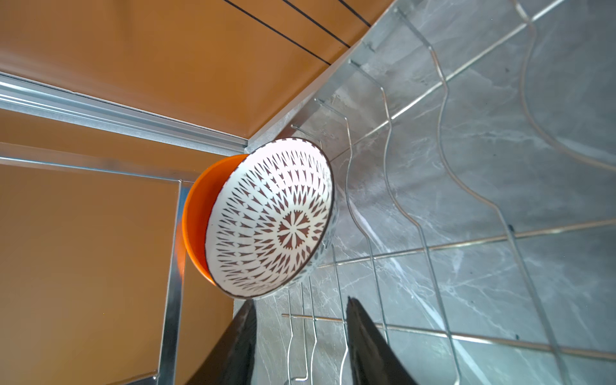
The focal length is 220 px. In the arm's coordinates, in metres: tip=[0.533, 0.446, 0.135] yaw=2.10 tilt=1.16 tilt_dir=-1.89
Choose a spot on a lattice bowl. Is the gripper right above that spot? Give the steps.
Lattice bowl: at (274, 213)
Where the gripper would land: (429, 287)
Offset right in the image ≈ -0.089 m
Offset up in the image ≈ 0.056 m
Image right, in the arm's axes = (cos(yaw), sin(yaw)) = (cos(2.10), sin(2.10)) = (-0.505, 0.863)
Image up, in the arm's axes = (-sin(yaw), cos(yaw)) = (-0.863, -0.505)
Move = offset right · image right + offset up · image up = -0.089 · (-0.505, 0.863) + 0.056 · (-0.863, -0.505) = (-0.003, -0.105) m
Goal = tip + move = (0.533, 0.446) + (-0.003, -0.105) = (0.530, 0.341) m
Distance to move = √((-0.003)² + (-0.105)²) = 0.105 m
Lined up (within 0.02 m)? 0.105 ≥ 0.02, so no
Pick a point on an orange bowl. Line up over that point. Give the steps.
Orange bowl: at (202, 197)
Where the gripper would land: (429, 287)
Offset right in the image ≈ -0.100 m
Offset up in the image ≈ 0.064 m
Image right, in the arm's axes = (cos(yaw), sin(yaw)) = (cos(2.10), sin(2.10)) = (-0.505, 0.863)
Image up, in the arm's axes = (-sin(yaw), cos(yaw)) = (-0.863, -0.505)
Move = offset right · image right + offset up · image up = -0.100 · (-0.505, 0.863) + 0.064 · (-0.863, -0.505) = (-0.005, -0.119) m
Goal = tip + move = (0.533, 0.446) + (-0.005, -0.119) = (0.528, 0.327) m
Distance to move = √((-0.005)² + (-0.119)²) = 0.119 m
Lined up before moving (within 0.02 m)? 0.119 ≥ 0.02, so no
